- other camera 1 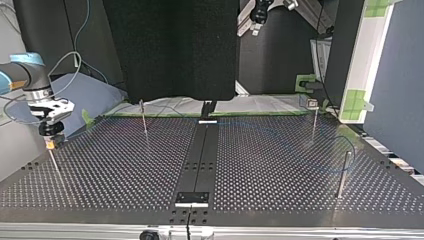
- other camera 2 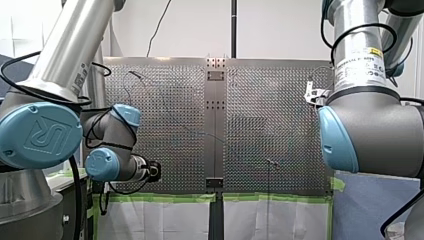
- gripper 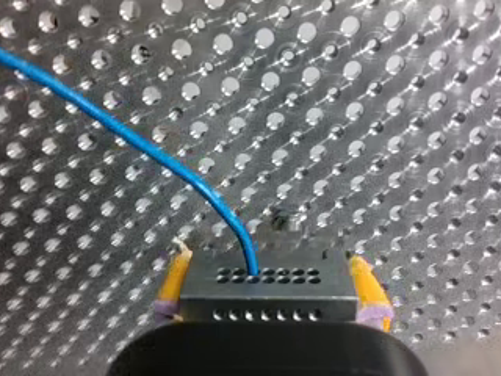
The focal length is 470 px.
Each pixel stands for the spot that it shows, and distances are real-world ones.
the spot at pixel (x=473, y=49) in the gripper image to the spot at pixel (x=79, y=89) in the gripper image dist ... 7.6 inches
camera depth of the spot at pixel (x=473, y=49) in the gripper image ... 8.8 inches
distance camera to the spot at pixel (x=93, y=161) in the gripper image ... 10.2 inches
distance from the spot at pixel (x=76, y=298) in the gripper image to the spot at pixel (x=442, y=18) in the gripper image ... 10.2 inches
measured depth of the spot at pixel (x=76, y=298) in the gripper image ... 11.8 inches
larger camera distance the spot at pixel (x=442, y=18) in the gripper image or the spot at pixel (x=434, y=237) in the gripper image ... the spot at pixel (x=434, y=237) in the gripper image
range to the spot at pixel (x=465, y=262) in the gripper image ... 10.7 inches
